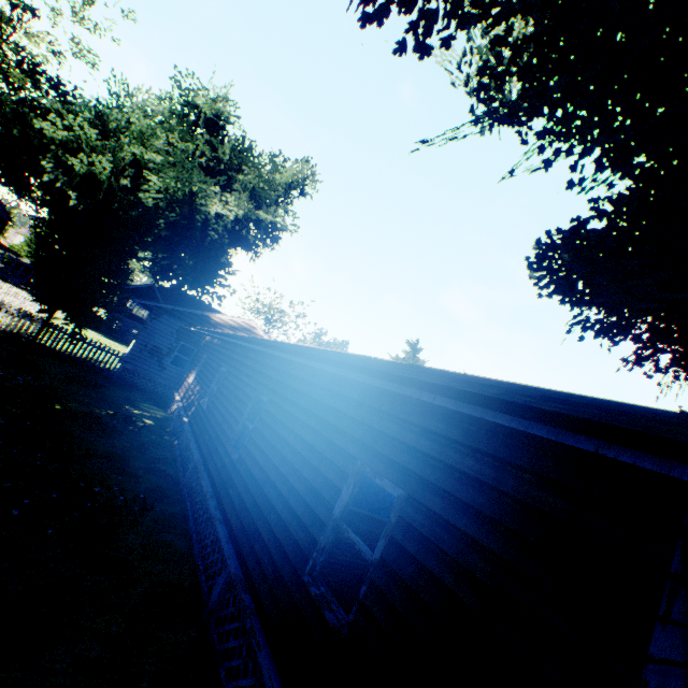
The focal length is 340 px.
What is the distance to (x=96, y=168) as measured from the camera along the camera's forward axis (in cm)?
2858

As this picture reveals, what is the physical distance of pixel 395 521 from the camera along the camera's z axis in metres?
3.70

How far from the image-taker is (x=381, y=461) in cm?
430

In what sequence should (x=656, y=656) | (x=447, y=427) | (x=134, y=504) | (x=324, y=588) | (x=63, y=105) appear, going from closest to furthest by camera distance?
(x=656, y=656) → (x=447, y=427) → (x=324, y=588) → (x=134, y=504) → (x=63, y=105)

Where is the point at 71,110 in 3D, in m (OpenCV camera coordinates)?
(-22.49, -19.30, 28.39)

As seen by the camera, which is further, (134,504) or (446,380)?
(134,504)

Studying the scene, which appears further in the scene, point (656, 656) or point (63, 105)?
point (63, 105)

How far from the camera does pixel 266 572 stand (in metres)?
5.00

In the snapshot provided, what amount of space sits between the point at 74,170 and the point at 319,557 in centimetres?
3826

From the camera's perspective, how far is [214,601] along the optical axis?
5723 mm

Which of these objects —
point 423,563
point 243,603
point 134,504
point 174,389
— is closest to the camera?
point 423,563

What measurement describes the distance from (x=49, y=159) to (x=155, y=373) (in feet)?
82.7

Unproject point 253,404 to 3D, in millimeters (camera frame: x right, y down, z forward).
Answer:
(-2341, 1566, 8867)

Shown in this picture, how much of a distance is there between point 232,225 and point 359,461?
119 feet

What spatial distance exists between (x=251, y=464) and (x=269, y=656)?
343 centimetres

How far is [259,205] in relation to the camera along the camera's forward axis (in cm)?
3756

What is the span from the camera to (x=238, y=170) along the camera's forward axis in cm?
3984

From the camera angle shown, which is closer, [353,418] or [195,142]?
[353,418]

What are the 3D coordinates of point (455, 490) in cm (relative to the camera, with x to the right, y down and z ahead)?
(108, 143, 334)

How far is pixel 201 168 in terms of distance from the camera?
35.0m

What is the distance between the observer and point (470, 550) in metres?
2.96

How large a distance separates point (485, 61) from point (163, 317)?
19.4 meters

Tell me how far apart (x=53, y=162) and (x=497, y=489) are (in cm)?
3830
